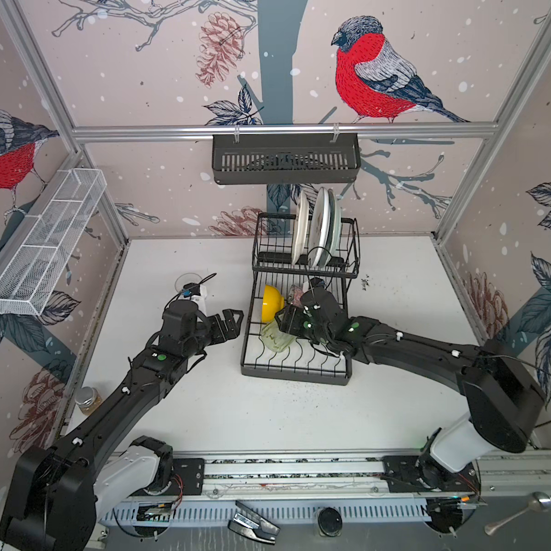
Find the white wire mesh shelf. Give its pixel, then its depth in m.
(52, 235), 0.811 m
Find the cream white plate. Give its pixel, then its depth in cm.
(300, 227), 75.8 cm
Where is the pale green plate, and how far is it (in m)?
(335, 212), 0.754 m
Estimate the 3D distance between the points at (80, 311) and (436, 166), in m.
1.201
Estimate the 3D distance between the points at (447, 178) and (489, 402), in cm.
85.6
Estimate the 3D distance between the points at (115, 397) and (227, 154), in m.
0.701
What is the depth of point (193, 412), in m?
0.862
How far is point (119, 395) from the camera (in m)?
0.518
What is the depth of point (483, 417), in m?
0.456
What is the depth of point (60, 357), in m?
0.913
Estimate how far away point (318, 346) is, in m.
0.940
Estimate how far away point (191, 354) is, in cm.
67.8
